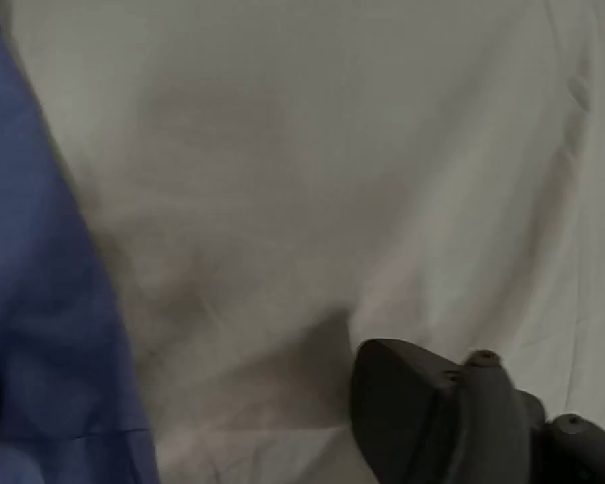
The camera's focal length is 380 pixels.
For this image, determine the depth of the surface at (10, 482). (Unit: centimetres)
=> 6.7 centimetres
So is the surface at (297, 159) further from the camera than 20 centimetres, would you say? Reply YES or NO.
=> NO
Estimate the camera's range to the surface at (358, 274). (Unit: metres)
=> 0.118 metres
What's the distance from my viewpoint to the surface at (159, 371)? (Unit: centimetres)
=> 9.0 centimetres
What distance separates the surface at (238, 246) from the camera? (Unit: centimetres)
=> 10.4 centimetres
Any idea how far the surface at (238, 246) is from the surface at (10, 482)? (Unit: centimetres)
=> 9.1 centimetres
